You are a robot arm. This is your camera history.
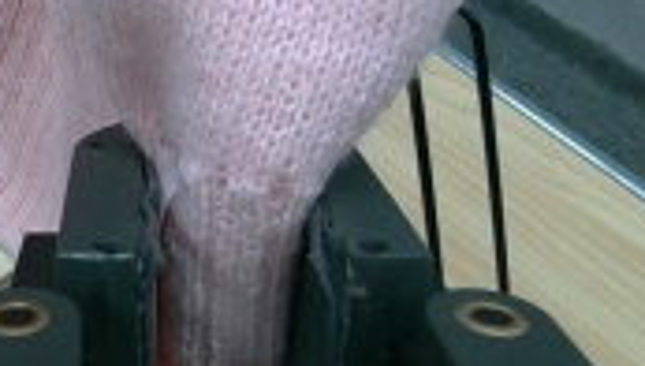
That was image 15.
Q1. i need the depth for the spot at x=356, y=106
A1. It's roughly 8.5 centimetres from the lens.

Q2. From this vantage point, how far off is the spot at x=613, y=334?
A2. That's 39.0 centimetres.

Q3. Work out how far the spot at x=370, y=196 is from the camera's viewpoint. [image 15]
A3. Maybe 8.9 centimetres.

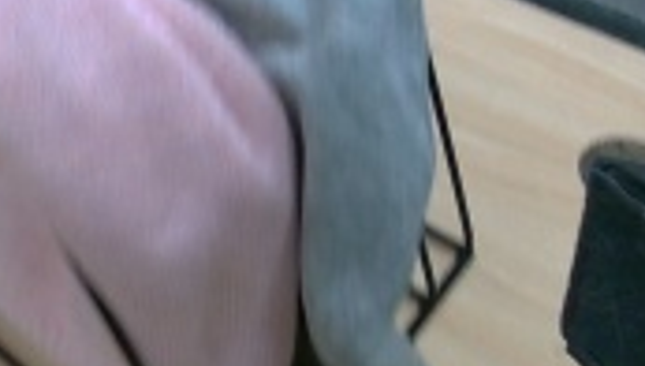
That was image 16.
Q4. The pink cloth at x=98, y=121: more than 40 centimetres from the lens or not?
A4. no

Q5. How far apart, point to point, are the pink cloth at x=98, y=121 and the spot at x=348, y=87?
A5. Around 5.7 centimetres.

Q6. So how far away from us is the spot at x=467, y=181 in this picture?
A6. Around 38.5 centimetres.

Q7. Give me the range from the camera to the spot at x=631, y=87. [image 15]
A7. Around 137.3 centimetres.

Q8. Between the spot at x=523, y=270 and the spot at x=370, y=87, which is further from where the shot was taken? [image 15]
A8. the spot at x=523, y=270

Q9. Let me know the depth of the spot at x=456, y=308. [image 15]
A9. It's 7.4 centimetres away.

